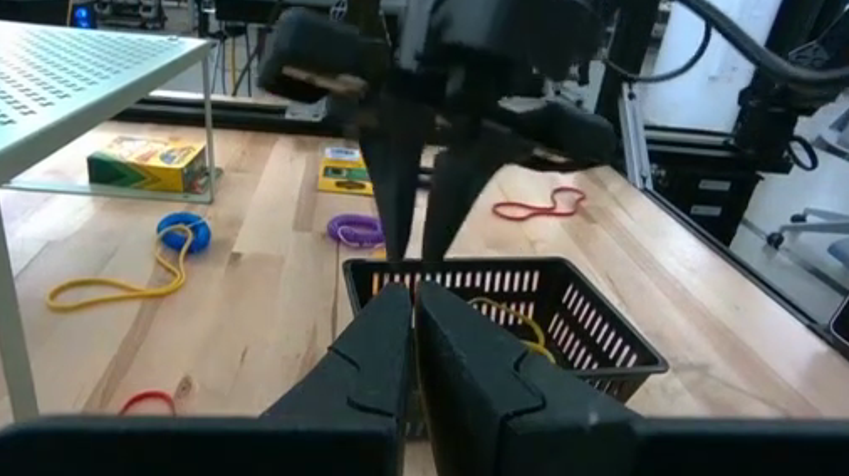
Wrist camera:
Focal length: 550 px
Please compare the purple coil near column 353, row 228 and the basket near column 539, row 285 and say which is nearer to the camera.
Answer: basket
length the small yellow box near column 148, row 165 please
(in mm) Number only.
Answer: 114
